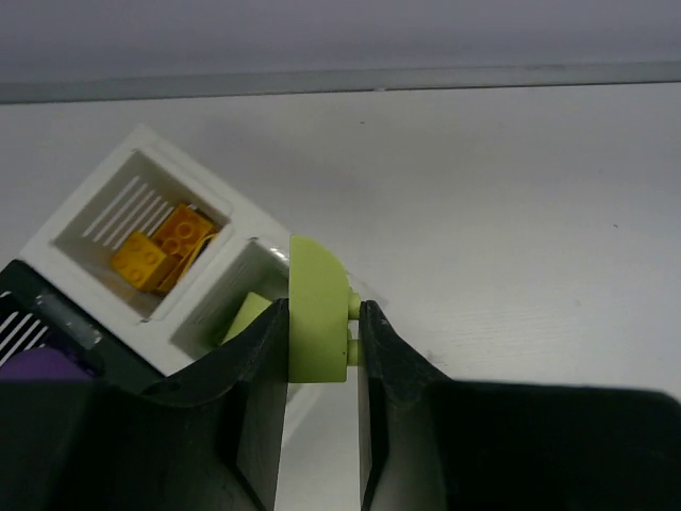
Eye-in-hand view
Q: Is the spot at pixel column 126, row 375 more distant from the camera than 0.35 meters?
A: Nope.
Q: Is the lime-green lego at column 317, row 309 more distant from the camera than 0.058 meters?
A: Yep.
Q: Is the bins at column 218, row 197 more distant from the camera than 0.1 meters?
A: Yep.
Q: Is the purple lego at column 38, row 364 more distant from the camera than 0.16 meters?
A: Yep.
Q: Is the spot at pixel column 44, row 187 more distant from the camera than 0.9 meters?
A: Nope.
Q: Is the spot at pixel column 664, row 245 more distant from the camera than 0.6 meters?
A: Nope.
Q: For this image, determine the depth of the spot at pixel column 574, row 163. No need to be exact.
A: Roughly 0.39 meters.
